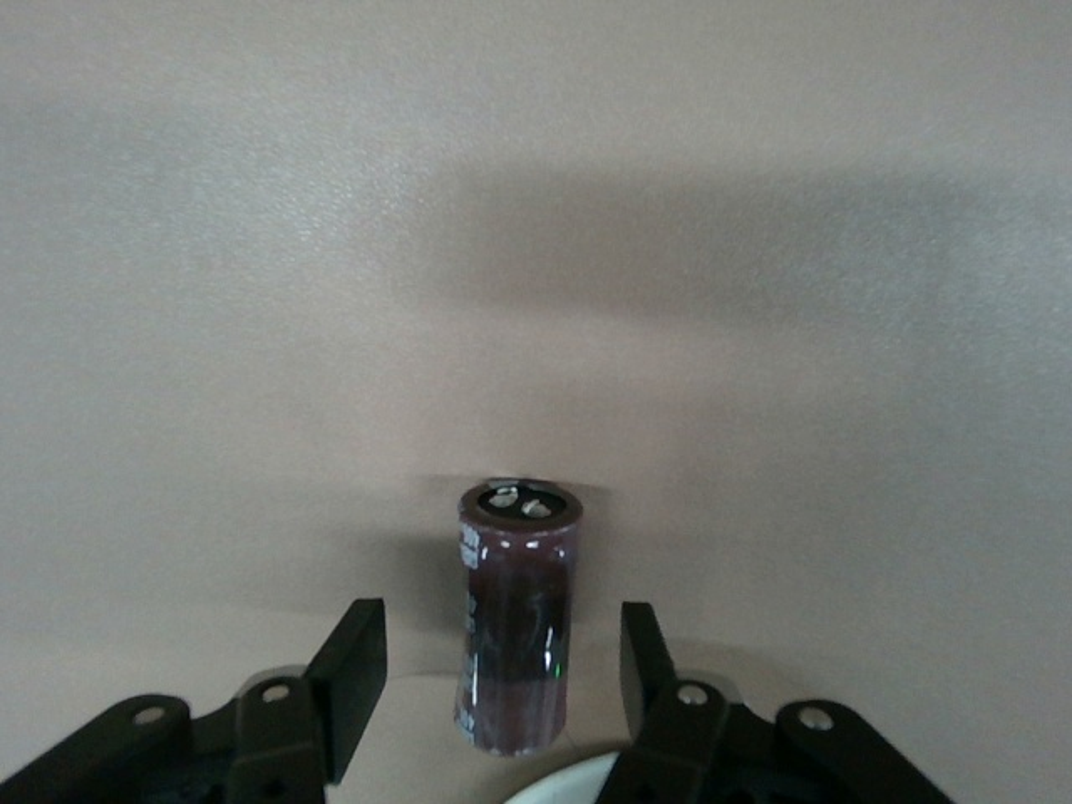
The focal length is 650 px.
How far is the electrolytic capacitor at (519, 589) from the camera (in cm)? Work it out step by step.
Physical size ≈ 6.6 cm
Edges: (516, 754), (521, 480)
Size in the image = √((521 − 516)² + (754 − 480)²) = 274 px
Distance from the camera = focal length × physical size ÷ size in the image = 650 × 6.6 ÷ 274 = 15.7 cm
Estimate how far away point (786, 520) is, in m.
0.17
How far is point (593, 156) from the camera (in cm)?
14.6
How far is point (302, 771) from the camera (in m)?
0.09
